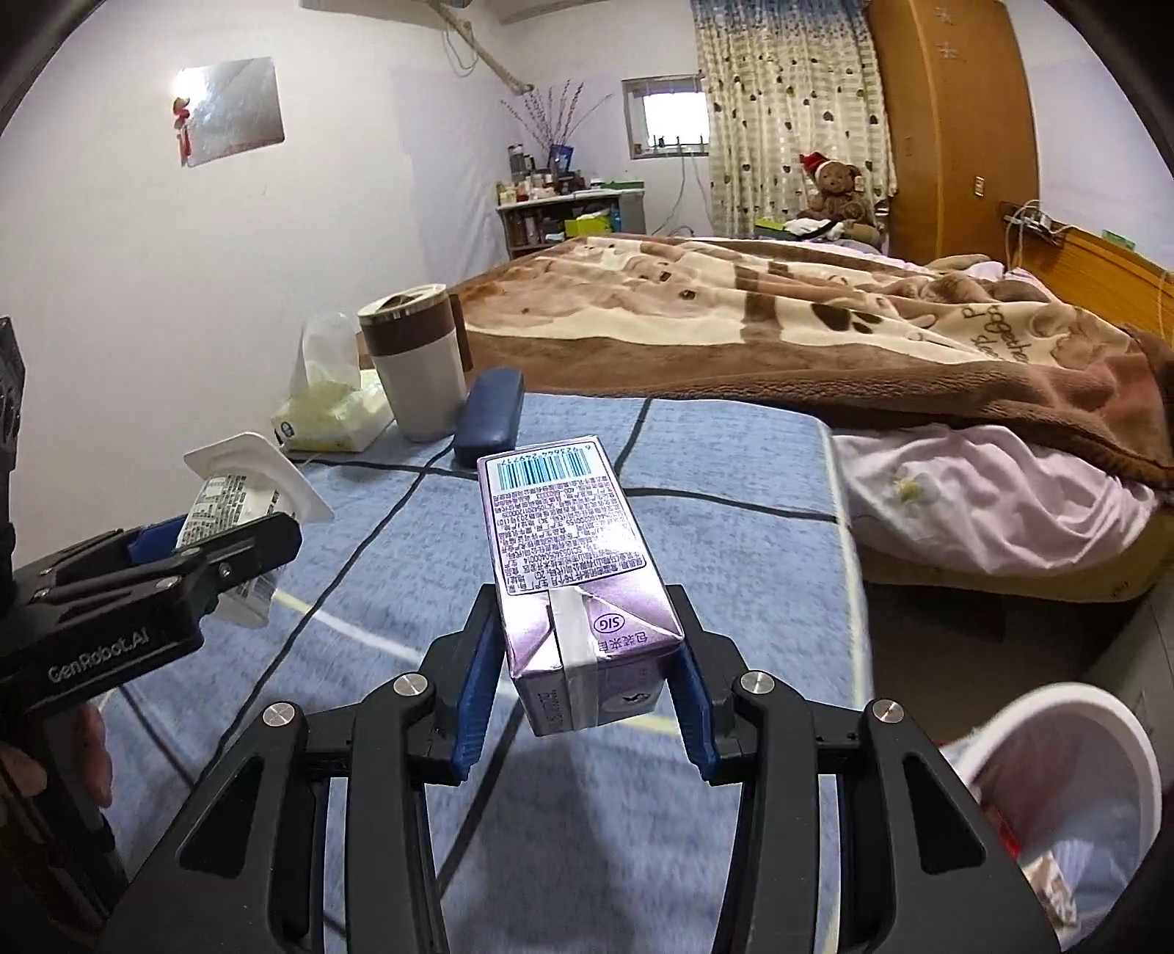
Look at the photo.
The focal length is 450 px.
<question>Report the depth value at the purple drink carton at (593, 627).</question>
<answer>around 9.3 cm</answer>
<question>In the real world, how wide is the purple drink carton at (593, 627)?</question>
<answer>around 3.6 cm</answer>
